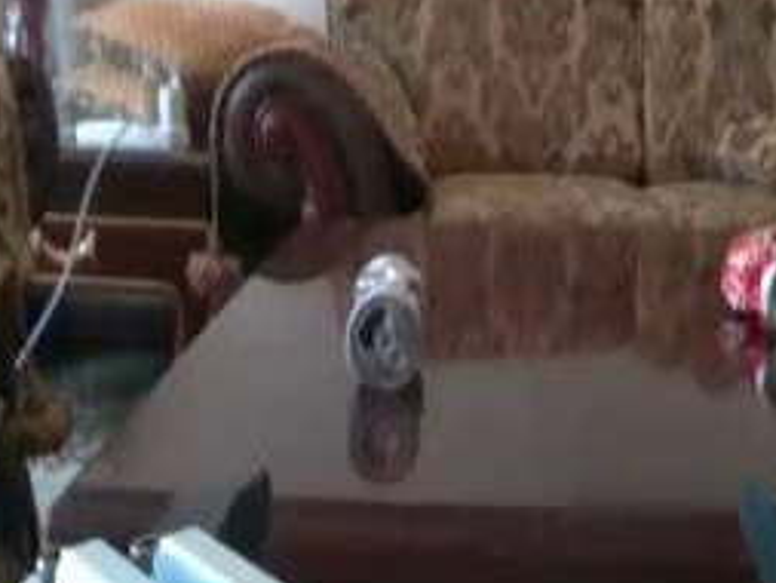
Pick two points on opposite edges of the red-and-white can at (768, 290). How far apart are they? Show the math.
Physical size ≈ 9.7 cm
Edge pixels: (768, 228), (768, 329)
Size in the image = 329 - 228 = 101 px
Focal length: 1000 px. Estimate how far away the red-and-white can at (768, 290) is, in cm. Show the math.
Distance from the camera = focal length × physical size / size in the image = 1000 × 9.7 / 101 = 96.0 cm
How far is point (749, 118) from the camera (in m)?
2.31
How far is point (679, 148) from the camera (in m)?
2.33
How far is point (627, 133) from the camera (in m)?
2.34
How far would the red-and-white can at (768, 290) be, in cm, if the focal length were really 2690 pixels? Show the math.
Distance from the camera = focal length × physical size / size in the image = 2690 × 9.7 / 101 = 258.3 cm
